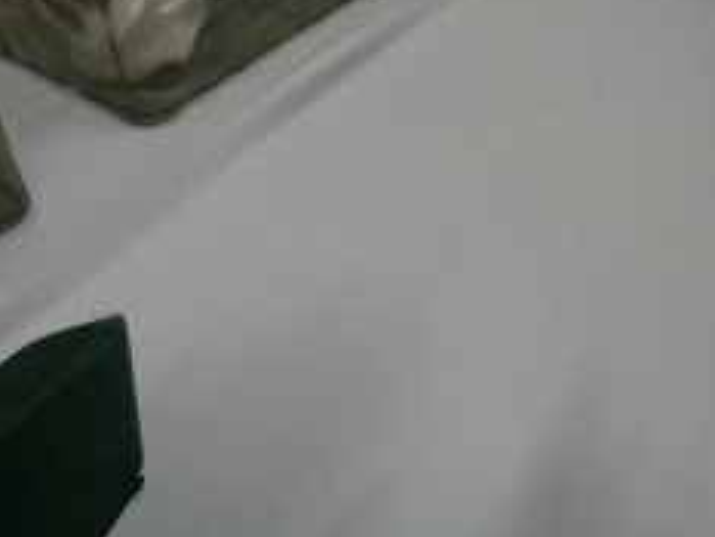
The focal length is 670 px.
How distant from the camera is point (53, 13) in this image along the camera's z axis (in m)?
0.214

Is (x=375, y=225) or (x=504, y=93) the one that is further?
(x=504, y=93)

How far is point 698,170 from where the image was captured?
0.230 meters

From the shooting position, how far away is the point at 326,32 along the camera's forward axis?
27.7 centimetres

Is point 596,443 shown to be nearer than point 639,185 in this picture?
Yes

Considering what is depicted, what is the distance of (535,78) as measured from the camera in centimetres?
26.4

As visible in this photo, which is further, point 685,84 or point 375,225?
point 685,84

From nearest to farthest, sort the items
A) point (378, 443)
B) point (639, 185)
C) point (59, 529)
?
point (59, 529) → point (378, 443) → point (639, 185)

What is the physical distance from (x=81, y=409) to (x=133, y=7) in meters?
0.160

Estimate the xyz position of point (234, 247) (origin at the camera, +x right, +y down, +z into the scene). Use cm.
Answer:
(-3.5, -0.6, 19.3)

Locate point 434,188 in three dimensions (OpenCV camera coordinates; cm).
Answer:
(2.5, -2.6, 21.5)

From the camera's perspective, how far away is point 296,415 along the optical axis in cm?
15.7

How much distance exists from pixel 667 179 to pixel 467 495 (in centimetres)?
14.1

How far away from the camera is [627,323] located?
181mm

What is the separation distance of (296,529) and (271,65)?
0.582 feet

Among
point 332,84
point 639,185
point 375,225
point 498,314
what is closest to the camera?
point 498,314

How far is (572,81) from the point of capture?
10.38 inches

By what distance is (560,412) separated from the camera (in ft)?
0.527

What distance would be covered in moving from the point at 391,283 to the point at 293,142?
69 millimetres

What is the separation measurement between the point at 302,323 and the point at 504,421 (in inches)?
2.26

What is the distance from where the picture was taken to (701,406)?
164mm

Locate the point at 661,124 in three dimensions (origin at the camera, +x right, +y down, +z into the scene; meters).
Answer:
(0.116, -0.055, 0.248)

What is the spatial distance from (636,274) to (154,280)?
0.138m
